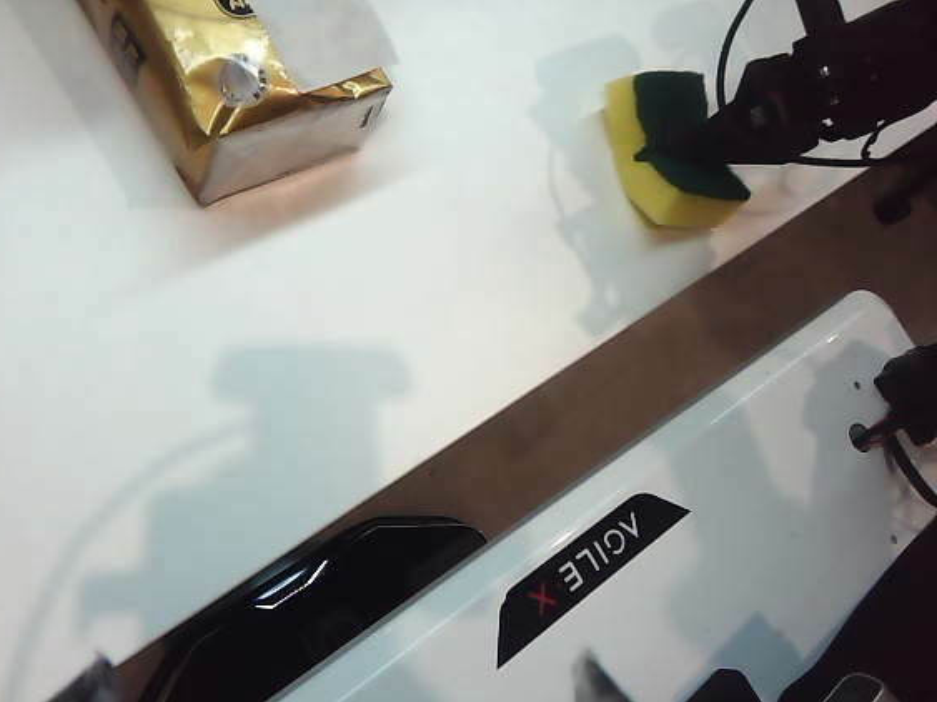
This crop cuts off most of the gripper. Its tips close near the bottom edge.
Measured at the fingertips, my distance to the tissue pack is 12.2 inches.
